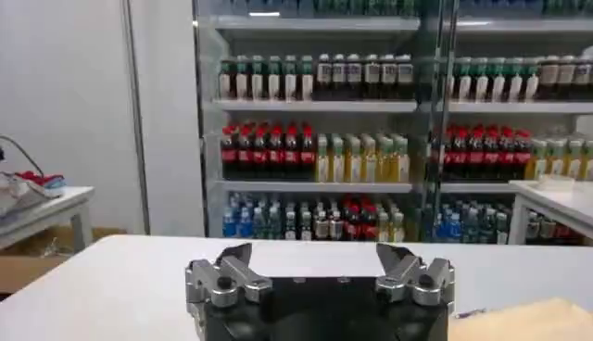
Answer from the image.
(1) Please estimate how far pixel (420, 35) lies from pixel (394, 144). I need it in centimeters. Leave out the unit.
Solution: 47.3
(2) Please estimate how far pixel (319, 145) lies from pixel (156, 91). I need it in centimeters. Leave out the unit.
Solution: 118.6
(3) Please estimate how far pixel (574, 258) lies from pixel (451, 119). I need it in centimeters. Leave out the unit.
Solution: 114.5
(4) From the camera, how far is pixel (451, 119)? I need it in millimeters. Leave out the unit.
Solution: 1593
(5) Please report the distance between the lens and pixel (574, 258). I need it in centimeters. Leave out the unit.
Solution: 57.8
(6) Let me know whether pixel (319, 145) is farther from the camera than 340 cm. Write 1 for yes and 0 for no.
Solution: 0
